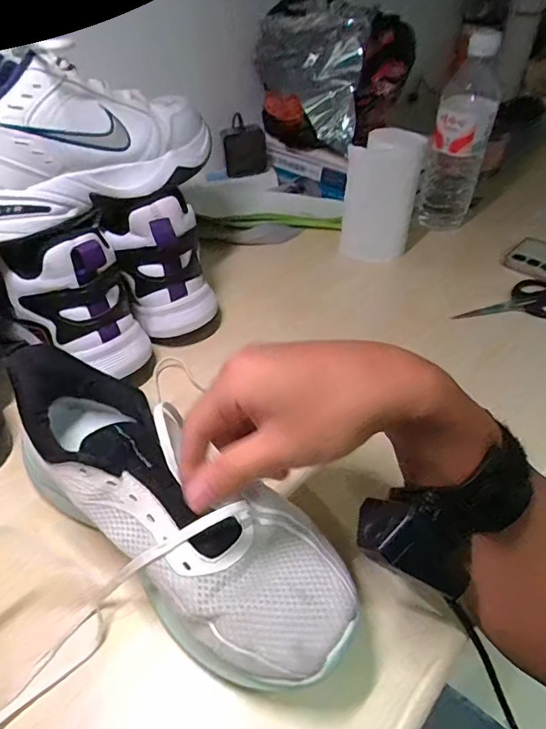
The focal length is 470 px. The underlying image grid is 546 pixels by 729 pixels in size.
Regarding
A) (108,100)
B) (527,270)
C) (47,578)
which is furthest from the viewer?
(527,270)

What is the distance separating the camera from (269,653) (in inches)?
9.45

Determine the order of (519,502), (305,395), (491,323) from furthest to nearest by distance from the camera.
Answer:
(491,323) > (519,502) > (305,395)

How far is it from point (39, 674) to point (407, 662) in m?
0.220

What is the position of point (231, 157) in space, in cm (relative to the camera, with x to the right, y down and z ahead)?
(-6.4, -31.6, 72.3)

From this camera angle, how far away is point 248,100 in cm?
68.6

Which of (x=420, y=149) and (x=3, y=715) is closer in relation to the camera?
(x=3, y=715)

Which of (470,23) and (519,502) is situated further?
(470,23)

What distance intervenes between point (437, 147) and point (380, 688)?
603mm

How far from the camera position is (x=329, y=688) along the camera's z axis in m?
0.274

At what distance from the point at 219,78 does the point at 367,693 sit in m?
0.709

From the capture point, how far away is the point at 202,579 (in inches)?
10.11

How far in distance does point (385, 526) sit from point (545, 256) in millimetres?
579

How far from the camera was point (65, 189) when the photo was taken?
373 mm

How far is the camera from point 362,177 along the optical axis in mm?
552

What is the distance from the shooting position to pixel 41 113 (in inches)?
13.28

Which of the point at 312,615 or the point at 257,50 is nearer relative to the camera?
the point at 312,615

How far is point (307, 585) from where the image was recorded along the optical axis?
0.851ft

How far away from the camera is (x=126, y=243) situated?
1.403ft

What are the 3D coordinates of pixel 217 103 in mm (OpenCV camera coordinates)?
(-79, -372, 674)

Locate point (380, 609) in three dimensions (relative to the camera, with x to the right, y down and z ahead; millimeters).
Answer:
(70, 158, 306)

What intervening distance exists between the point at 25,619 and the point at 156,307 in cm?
27.8

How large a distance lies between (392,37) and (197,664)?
790mm
